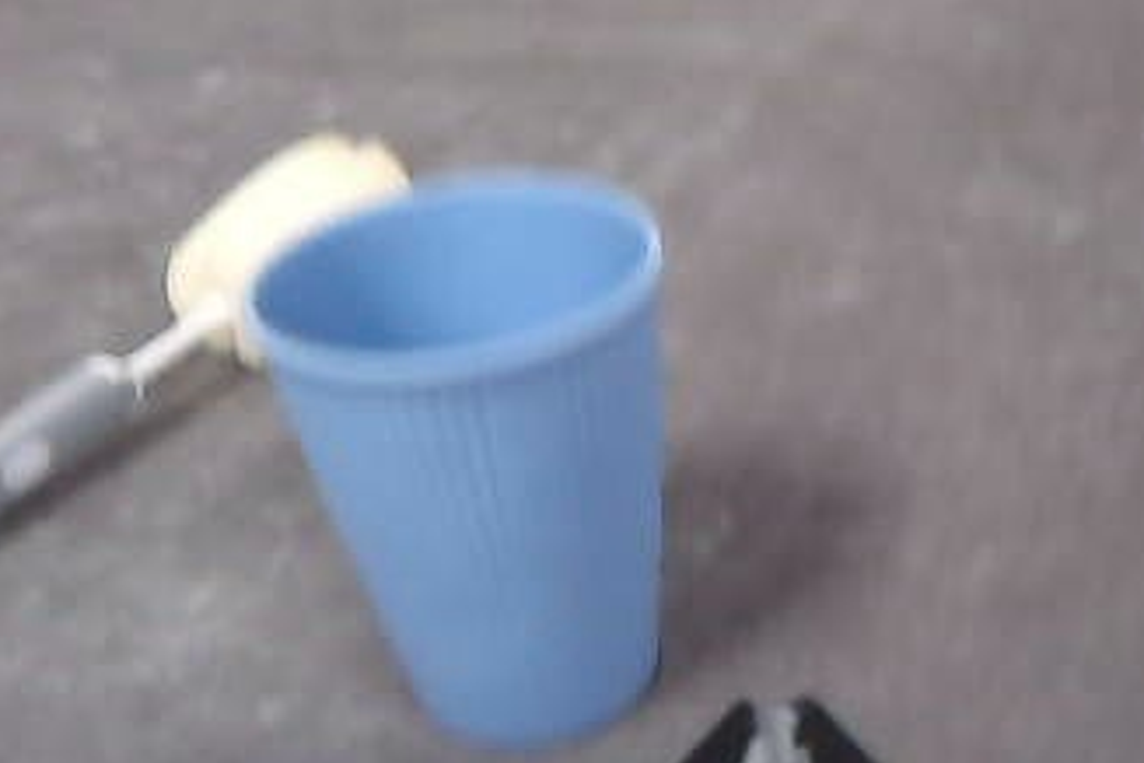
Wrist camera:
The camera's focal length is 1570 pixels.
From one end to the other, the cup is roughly 4.8 in.
